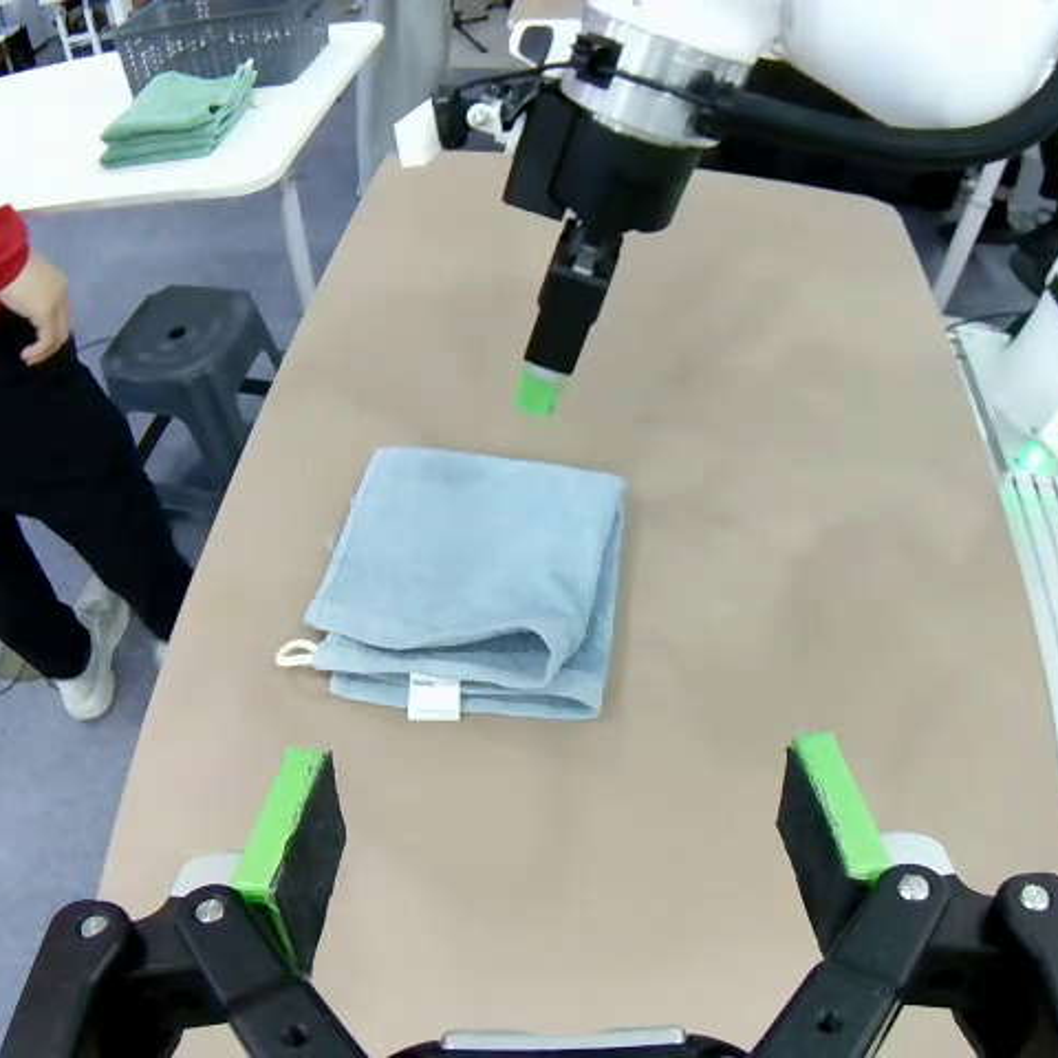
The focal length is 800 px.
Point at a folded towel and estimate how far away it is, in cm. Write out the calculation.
Position in the image: (486, 580)
Opposite edges: (327, 569), (616, 596)
Span in pixels = sqrt((616 - 327)**2 + (596 - 569)**2) = 290 px
True span ~ 19.3 cm
Distance = focal length * true span / span in pixels = 800 * 19.3 / 290 = 53.2 cm
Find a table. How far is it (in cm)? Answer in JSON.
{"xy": [849, 530], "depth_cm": 55.8}
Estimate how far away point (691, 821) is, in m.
0.436
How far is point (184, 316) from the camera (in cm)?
135.8
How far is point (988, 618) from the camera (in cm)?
51.8
